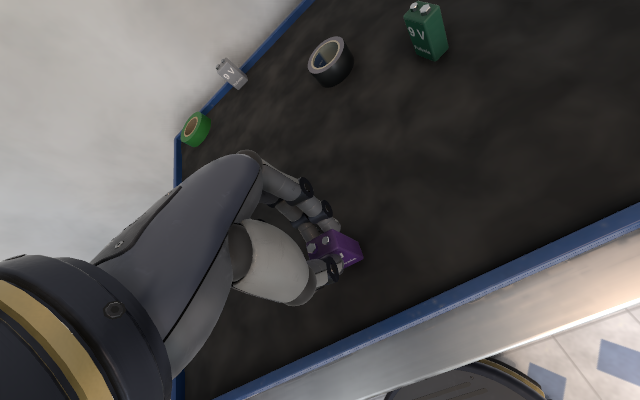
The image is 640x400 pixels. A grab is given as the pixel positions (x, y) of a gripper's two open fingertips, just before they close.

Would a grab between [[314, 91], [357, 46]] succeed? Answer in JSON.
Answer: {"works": true}

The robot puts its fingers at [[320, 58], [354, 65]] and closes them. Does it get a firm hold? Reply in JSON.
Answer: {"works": true}

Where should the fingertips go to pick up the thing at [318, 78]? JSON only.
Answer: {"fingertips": [[311, 87], [358, 44]]}

